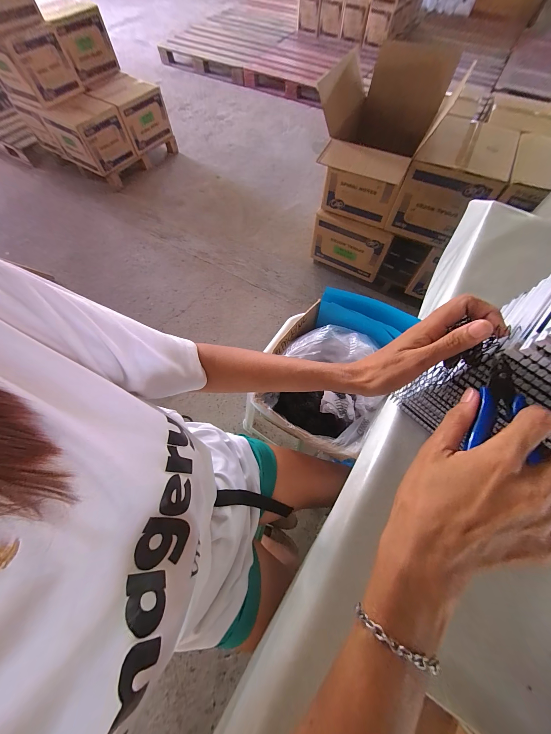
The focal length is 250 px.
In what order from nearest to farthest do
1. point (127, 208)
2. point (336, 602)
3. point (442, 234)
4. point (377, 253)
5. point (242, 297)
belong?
point (336, 602) < point (442, 234) < point (377, 253) < point (242, 297) < point (127, 208)

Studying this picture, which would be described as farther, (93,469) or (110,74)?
(110,74)

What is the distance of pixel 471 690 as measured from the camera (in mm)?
267

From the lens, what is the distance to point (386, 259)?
1.440 metres

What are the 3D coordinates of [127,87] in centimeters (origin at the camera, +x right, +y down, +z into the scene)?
(-89.7, -169.5, 150.5)

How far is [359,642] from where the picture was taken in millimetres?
159

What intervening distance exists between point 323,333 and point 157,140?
2.016 metres

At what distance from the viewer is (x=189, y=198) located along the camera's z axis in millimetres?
1712

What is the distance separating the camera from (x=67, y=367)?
180mm

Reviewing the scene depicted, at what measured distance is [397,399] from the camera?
0.391 metres

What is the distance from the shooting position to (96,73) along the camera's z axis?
1441mm

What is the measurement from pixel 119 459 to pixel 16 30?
7.129 feet

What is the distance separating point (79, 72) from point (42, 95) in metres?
0.247

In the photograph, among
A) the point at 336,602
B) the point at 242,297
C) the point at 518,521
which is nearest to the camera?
the point at 518,521

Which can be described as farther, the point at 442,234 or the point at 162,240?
the point at 162,240

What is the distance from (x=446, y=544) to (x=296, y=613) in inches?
10.20

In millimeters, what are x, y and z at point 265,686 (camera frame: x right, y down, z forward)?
(-11, 365, 283)

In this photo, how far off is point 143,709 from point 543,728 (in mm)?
1149

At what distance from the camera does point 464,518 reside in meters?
0.163

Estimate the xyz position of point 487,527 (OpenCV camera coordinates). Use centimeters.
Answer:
(13.5, 10.2, 15.8)

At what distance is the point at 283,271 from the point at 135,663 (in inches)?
62.34

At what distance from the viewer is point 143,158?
180.1cm

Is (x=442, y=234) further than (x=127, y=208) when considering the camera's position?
No
